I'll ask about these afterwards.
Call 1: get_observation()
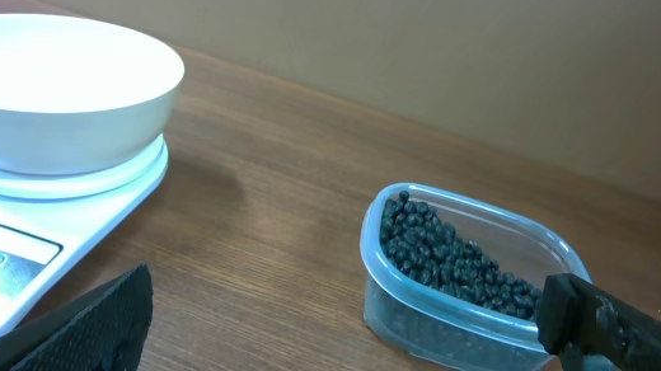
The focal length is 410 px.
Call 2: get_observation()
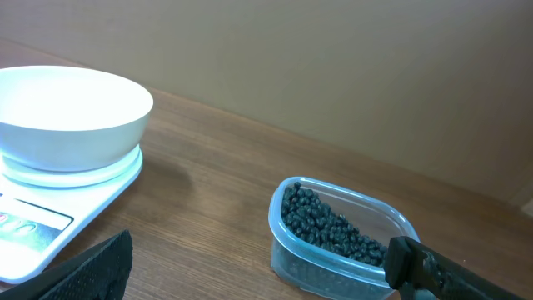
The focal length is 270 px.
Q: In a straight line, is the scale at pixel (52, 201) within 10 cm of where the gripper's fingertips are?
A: no
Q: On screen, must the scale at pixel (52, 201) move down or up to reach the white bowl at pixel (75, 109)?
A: up
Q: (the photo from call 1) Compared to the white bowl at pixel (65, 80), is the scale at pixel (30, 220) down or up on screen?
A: down
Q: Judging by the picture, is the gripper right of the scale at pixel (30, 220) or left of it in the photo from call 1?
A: right
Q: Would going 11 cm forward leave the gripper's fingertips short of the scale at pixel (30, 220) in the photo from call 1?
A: yes
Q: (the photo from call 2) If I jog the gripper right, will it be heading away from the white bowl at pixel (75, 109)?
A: yes
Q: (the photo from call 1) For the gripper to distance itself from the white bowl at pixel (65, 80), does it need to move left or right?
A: right
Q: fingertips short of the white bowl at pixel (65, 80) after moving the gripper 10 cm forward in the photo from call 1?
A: yes
